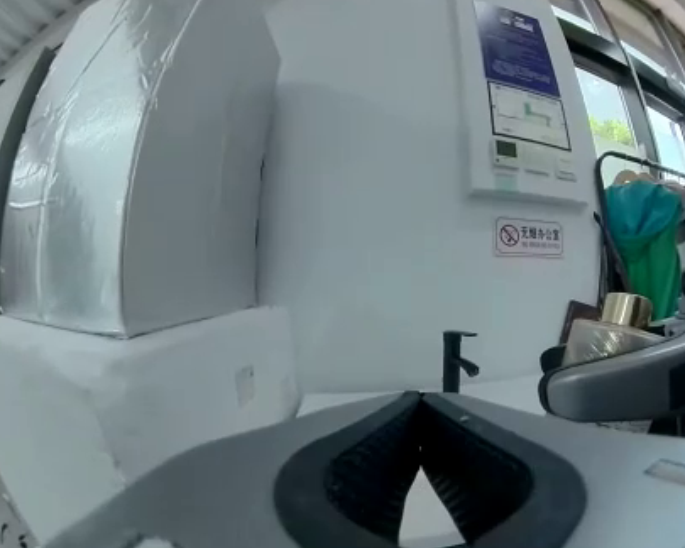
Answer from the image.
Please report the distance between the lens and the surface at (393, 279). Approx. 630 mm
Estimate how far from the lens the surface at (376, 181) is. Approx. 643 mm
How far does the surface at (215, 241) sit from the surface at (263, 95)? Approx. 382 mm
For this photo, is the surface at (215, 241) or the surface at (263, 95) closer to the camera? The surface at (215, 241)
Tell me the depth offset from the surface at (200, 198) to the surface at (364, 371). Approx. 240 mm
Estimate the camera's range to the surface at (239, 344). Approx. 402 mm
Between the surface at (364, 371) and the surface at (200, 198), how far is it? Approx. 511 mm
